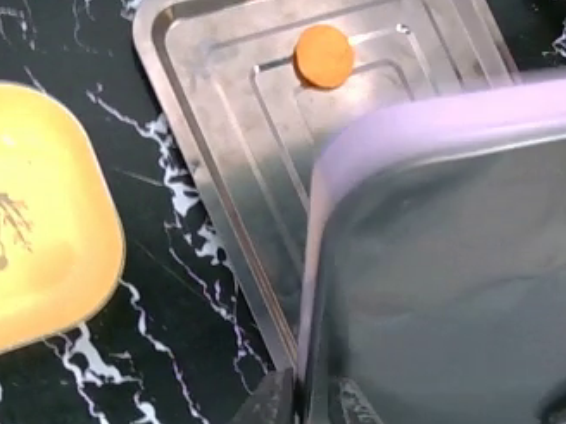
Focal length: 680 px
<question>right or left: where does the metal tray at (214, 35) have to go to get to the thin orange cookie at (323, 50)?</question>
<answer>right</answer>
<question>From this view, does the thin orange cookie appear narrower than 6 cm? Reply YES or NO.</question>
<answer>YES</answer>
